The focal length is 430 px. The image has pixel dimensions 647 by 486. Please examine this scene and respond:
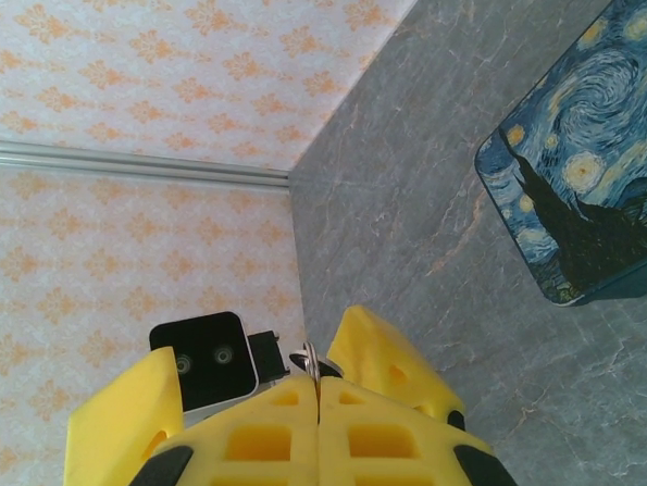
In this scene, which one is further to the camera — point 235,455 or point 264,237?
point 264,237

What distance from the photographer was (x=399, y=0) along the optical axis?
1.721 ft

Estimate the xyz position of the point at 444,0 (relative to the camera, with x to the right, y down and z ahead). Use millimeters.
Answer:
(132, -266, 461)

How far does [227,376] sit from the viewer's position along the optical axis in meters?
0.184

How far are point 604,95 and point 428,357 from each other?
31.8 centimetres

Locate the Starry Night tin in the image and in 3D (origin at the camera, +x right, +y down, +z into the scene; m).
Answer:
[577,188], at (0.146, -0.031, 0.243)

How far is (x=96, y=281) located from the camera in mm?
714

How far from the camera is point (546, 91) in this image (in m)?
0.262

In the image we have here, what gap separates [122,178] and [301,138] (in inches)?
13.61

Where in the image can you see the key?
[313, 361]

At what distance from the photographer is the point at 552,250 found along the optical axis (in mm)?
257

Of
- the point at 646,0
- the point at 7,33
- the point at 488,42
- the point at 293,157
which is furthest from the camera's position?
the point at 293,157

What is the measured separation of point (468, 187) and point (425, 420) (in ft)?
1.254

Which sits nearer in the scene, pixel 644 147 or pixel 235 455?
pixel 235 455

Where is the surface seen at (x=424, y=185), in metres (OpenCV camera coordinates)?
(0.115, -0.066, 0.484)

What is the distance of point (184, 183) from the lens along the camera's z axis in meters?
0.840

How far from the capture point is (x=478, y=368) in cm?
40.4

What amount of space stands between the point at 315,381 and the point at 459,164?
1.278ft

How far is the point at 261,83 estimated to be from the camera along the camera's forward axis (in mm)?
649
